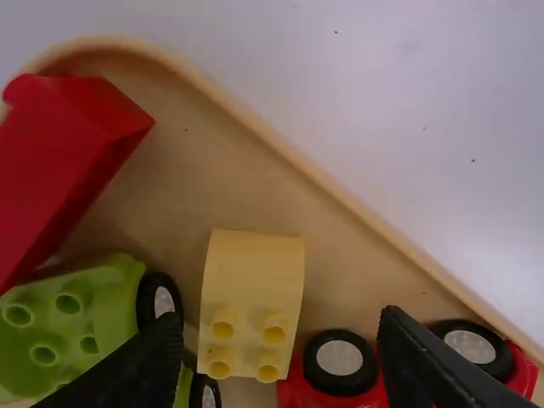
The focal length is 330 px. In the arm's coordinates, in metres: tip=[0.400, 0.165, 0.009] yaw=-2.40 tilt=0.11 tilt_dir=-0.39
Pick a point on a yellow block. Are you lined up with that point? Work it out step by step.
Yellow block: pixel (253, 286)
Where the gripper would land: (282, 300)
Offset right in the image: about -0.009 m
Offset up in the image: about 0.005 m
Image right, in the arm's axes = (cos(yaw), sin(yaw)) = (cos(-2.40), sin(-2.40)) = (-0.737, -0.675)
Image up, in the arm's axes = (-sin(yaw), cos(yaw)) = (0.675, -0.737)
Move = offset right * image right + offset up * image up = -0.009 * (-0.737, -0.675) + 0.005 * (0.675, -0.737) = (0.010, 0.002) m
Goal = tip + move = (0.400, 0.165) + (0.010, 0.002) = (0.410, 0.167) m
Length of the move = sqrt(0.010^2 + 0.002^2) = 0.010 m
Lined up (within 0.02 m)? 0.010 < 0.02, so yes
